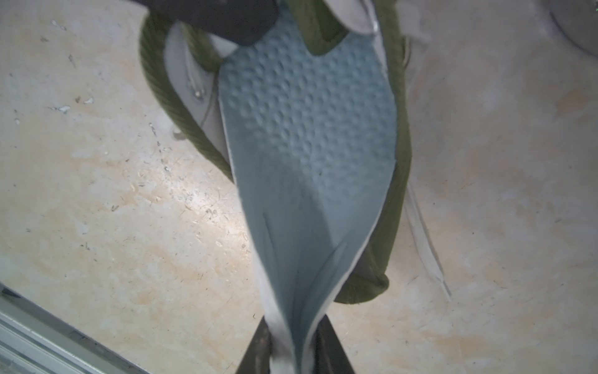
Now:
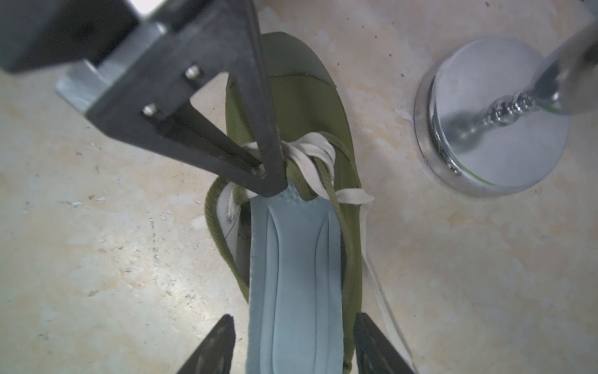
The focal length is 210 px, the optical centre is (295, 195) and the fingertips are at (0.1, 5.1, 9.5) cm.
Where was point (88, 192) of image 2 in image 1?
[72, 93]
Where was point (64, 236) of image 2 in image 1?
[66, 148]
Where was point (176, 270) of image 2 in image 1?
[191, 184]
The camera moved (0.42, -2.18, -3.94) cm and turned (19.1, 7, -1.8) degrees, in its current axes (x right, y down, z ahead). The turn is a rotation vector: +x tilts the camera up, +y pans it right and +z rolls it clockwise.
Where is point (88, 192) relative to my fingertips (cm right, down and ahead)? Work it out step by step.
Same point in image 1: (72, 93)
Lens distortion: small
With the camera's turn undone = (72, 93) rotated by (-19.1, -7, 1.8) degrees = (42, 154)
Parallax in x = 42 - 88 = -46 px
Pixels from centre = 42 - 295 = -253 px
Depth = (focal length * move right - pixels from centre * move ahead) / parallax = (210 * 0.42 - (-253) * (-3.94)) / (-46) = (88.2 - 996.82) / (-46) = -908.62 / (-46) = 19.8 cm
Right of the camera = (x - centre x) * depth / focal length = (88 - 295) * 19.8 / 210 = -19.5 cm
Down from the camera = (y - centre y) * depth / focal length = (192 - 195) * 19.8 / 210 = -0.3 cm
From the fingertips = (right, down, depth) - fingertips = (-19.5, -0.3, 19.8) - (0.1, 5.1, 9.5) = (-19.6, -5.4, 10.3) cm
Between the fingers? no
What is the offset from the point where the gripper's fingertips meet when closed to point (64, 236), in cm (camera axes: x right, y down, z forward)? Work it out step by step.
Same point in image 1: (66, 148)
Lens distortion: small
With the camera's turn undone = (66, 148) rotated by (-19.1, -7, 1.8) degrees = (10, 209)
Parallax in x = 10 - 64 = -54 px
Pixels from centre = 10 - 295 = -285 px
Depth = (focal length * move right - pixels from centre * move ahead) / parallax = (210 * 0.42 - (-285) * (-3.94)) / (-54) = (88.2 - 1122.9) / (-54) = -1034.7 / (-54) = 19.2 cm
Right of the camera: about -21.3 cm
Down from the camera: about 3.4 cm
From the fingertips = (right, down, depth) - fingertips = (-21.3, 3.4, 19.2) - (0.1, 5.1, 9.5) = (-21.4, -1.7, 9.7) cm
Between the fingers? no
